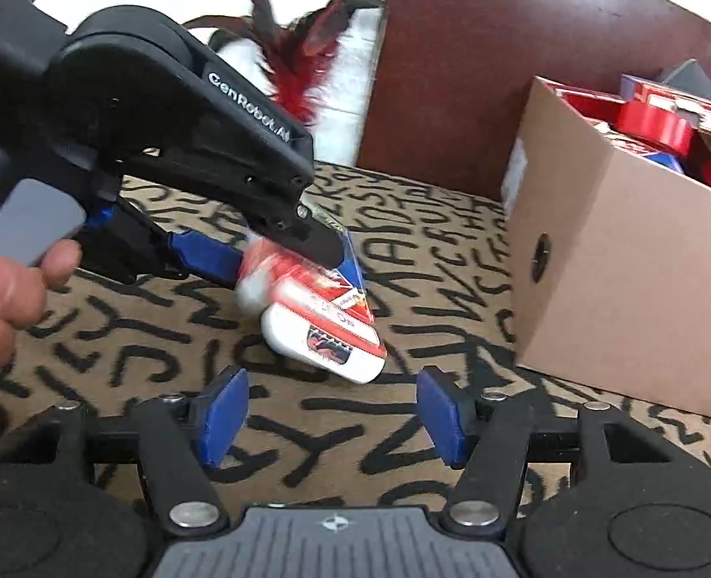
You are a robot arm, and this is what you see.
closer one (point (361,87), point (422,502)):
point (422,502)
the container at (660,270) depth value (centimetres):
20
